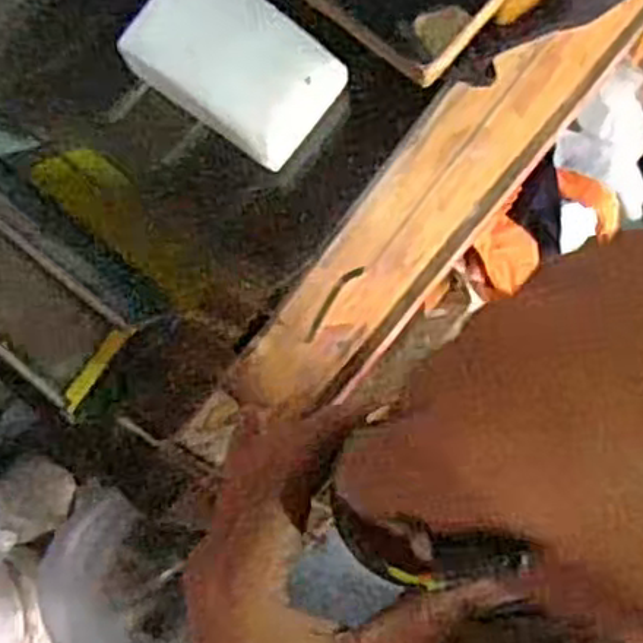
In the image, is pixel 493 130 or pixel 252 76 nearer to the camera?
pixel 252 76

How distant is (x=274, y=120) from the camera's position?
42.8 cm

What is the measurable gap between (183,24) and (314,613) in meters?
0.268

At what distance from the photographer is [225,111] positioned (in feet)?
1.394

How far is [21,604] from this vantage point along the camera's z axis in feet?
3.869

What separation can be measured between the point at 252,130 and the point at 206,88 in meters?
0.028

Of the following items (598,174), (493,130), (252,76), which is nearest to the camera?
(252,76)

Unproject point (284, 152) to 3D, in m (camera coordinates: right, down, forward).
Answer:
(-0.017, -0.077, 0.435)

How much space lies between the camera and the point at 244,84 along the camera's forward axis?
16.86 inches

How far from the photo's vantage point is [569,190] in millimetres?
1009

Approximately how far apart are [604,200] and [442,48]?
0.654m

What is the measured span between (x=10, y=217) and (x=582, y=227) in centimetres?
71.8

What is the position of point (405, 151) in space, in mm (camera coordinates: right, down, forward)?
(41, -83, 464)

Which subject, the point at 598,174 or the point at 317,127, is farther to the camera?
the point at 598,174

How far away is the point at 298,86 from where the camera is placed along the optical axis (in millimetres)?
428

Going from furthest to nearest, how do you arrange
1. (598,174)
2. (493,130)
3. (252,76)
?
(598,174), (493,130), (252,76)

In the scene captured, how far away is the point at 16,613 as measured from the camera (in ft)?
3.832

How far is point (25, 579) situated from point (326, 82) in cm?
97.3

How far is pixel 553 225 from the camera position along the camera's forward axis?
96.6 cm

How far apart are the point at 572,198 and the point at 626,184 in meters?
0.071

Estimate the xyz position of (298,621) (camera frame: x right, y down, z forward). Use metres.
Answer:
(-0.007, 0.099, 0.311)

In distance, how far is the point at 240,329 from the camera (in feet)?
1.471

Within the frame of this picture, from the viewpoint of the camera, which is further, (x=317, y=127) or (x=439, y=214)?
(x=439, y=214)
